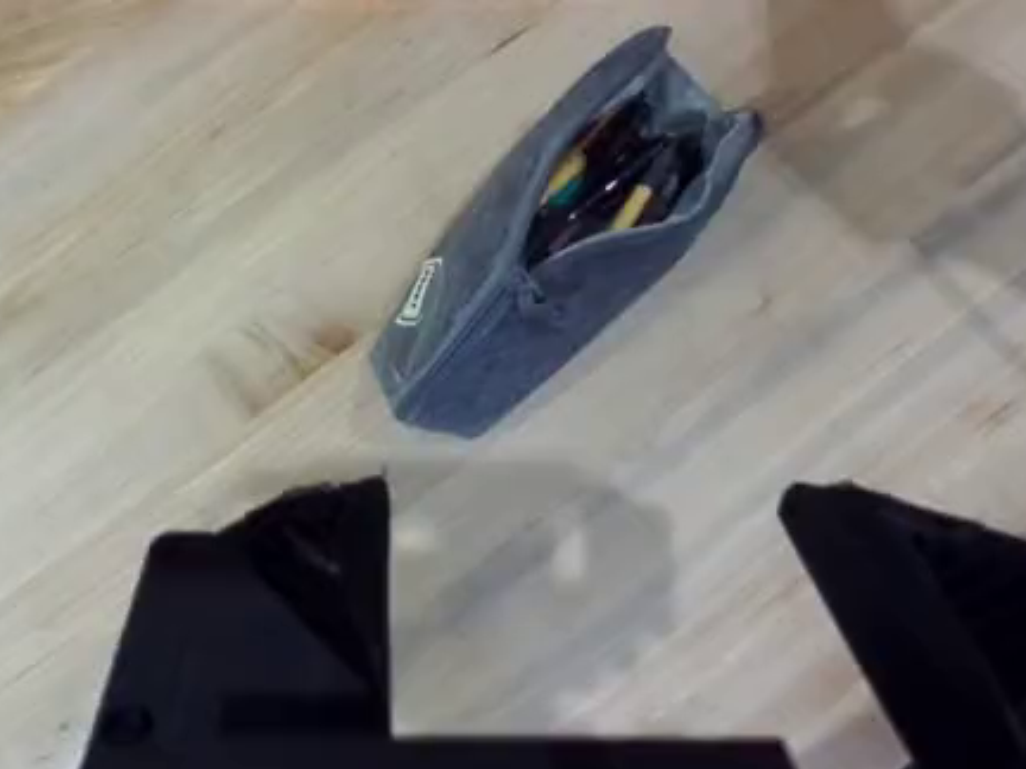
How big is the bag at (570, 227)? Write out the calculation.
Actual span ~ 23.8 cm
Opposite edges: (393, 405), (705, 93)
Span in pixels = sqrt((705 - 393)**2 + (405 - 93)**2) = 441 px
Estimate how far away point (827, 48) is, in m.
0.501
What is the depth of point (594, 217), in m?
0.457
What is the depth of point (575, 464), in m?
0.476
